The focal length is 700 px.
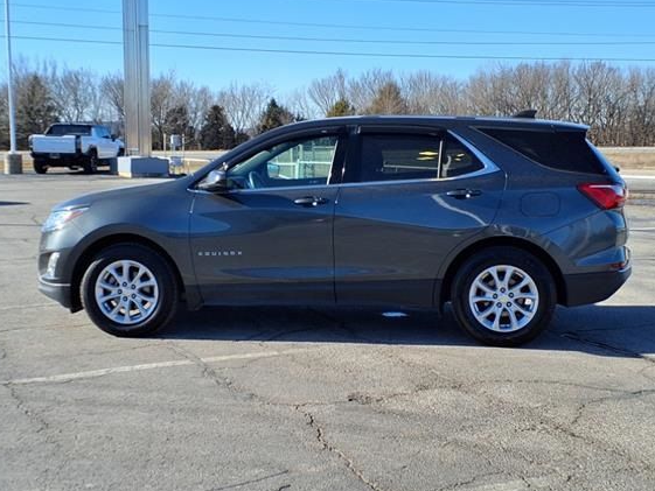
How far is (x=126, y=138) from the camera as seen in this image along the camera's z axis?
30733mm

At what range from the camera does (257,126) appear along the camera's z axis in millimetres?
76821

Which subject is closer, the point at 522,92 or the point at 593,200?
the point at 593,200

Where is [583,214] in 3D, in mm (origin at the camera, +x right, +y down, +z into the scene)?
(2015, -249, 5495)

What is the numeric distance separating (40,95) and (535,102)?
174ft

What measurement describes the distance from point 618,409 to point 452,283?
1715 mm

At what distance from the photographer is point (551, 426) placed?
13.3 feet

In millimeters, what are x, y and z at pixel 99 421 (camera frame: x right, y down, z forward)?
(-1350, 1045, 4143)

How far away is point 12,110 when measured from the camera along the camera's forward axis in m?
32.0

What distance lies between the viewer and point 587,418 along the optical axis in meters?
4.18

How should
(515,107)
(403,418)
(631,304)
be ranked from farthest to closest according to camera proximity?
(515,107) > (631,304) > (403,418)

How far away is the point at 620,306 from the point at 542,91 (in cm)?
5592

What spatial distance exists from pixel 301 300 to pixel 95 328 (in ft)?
6.32

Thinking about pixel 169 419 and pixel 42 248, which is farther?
pixel 42 248

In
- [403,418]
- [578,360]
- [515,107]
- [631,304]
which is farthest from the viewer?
[515,107]

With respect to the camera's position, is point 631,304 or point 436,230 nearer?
point 436,230

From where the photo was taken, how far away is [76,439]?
3.90m

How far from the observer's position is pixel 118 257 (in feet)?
18.8

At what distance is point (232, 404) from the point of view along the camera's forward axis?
174 inches

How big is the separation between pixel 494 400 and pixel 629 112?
2638 inches

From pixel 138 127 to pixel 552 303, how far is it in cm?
2750

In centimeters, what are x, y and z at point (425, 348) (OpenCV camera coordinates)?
(79, 82, 561)

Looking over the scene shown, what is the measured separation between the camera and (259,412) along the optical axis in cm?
427
